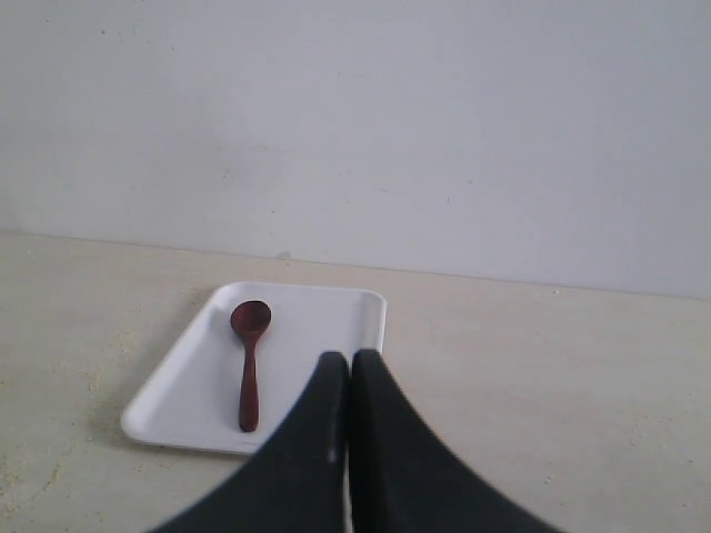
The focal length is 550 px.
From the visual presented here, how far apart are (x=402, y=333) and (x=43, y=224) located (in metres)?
0.549

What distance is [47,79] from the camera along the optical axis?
67.8 centimetres

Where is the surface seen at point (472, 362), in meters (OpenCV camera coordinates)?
(0.114, 0.113, 0.523)

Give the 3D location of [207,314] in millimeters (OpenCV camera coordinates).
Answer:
(-154, 75, 578)

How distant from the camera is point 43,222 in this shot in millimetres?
781

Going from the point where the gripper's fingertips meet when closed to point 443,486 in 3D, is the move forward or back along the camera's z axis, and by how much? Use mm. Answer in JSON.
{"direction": "back", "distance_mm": 51}

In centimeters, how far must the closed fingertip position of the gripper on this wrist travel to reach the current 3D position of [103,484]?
34.0

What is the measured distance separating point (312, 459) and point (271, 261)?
2.151 feet

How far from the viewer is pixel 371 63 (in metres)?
0.597

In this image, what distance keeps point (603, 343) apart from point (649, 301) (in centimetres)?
12.9

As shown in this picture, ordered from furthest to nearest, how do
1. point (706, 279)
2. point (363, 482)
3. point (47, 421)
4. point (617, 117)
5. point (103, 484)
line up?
point (706, 279) > point (617, 117) > point (47, 421) > point (103, 484) > point (363, 482)

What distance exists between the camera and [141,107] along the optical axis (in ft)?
2.205

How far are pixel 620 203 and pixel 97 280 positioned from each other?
0.617 metres

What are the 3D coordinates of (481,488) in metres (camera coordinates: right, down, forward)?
(0.016, 0.031, 0.070)

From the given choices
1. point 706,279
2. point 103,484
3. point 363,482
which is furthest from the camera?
point 706,279

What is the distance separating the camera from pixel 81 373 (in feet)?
1.626

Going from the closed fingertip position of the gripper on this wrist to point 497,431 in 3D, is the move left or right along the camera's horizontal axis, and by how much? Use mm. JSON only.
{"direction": "right", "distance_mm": 115}

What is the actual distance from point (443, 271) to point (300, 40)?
12.80 inches

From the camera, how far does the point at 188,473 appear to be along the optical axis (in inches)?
15.41

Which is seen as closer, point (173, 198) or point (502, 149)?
point (502, 149)

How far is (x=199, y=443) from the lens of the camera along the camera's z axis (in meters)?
0.410

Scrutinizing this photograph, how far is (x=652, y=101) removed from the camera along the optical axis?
0.564 metres

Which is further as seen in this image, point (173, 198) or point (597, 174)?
point (173, 198)

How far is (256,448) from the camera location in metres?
0.406

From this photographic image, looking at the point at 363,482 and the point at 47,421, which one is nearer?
the point at 363,482

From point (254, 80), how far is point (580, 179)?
38.4cm

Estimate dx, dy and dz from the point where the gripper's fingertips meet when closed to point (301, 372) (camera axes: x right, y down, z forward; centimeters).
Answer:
(-4.7, 8.6, 38.0)
